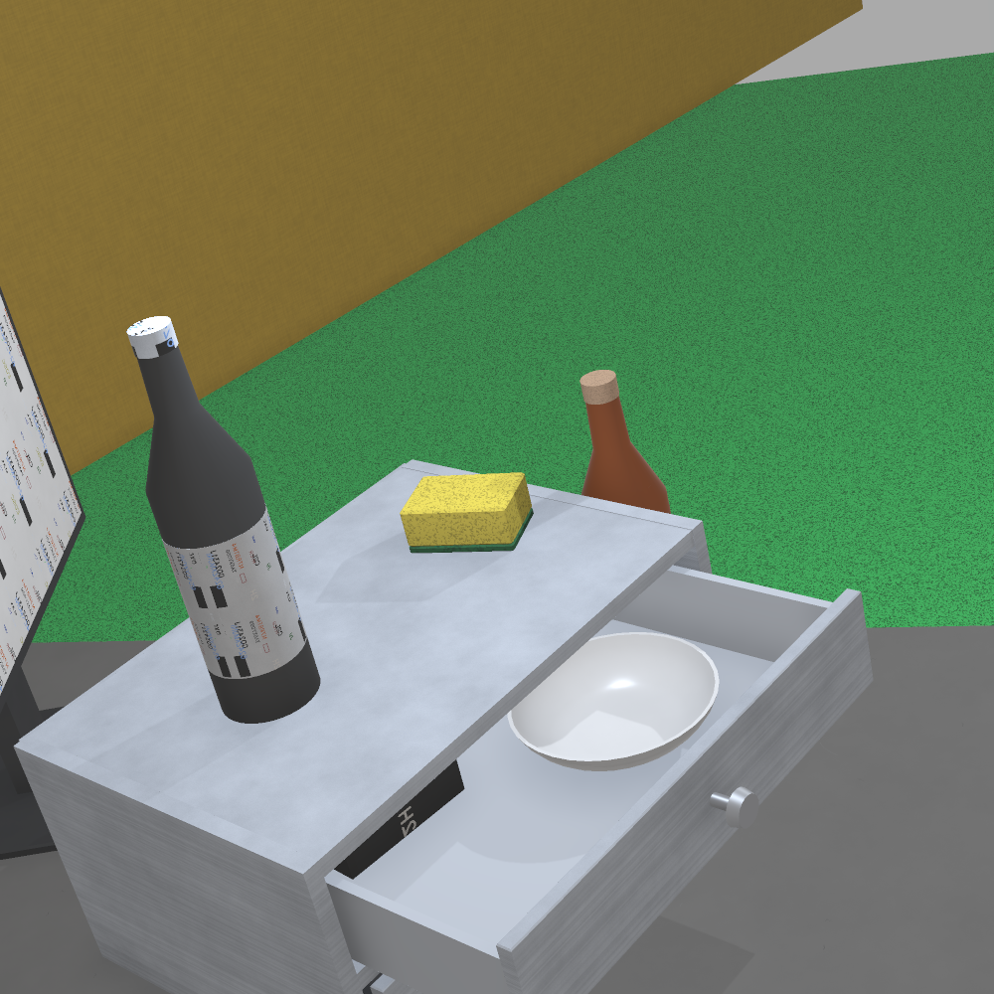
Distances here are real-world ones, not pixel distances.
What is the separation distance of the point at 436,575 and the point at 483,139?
3672 millimetres

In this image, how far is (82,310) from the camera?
13.461 feet

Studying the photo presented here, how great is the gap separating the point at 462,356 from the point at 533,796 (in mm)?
3031

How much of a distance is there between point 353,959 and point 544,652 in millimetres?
255

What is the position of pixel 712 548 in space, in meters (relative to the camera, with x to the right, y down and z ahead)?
(0.395, 0.094, 3.274)

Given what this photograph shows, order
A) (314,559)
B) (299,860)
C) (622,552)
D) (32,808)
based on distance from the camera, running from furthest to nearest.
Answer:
(32,808)
(314,559)
(622,552)
(299,860)

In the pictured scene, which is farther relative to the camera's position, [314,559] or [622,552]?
[314,559]

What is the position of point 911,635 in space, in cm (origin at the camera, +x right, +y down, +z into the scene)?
(36.7, 12.3, 157.9)

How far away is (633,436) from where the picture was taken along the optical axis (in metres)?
3.727

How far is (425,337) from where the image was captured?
443.3cm

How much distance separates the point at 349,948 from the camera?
3.915 ft

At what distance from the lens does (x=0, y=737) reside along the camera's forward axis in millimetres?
1611

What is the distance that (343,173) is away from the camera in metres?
4.594

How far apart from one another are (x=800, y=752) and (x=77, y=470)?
10.318 feet

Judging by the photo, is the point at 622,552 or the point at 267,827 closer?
the point at 267,827

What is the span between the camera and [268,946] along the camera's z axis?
3.994 feet

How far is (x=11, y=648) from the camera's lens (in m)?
1.600
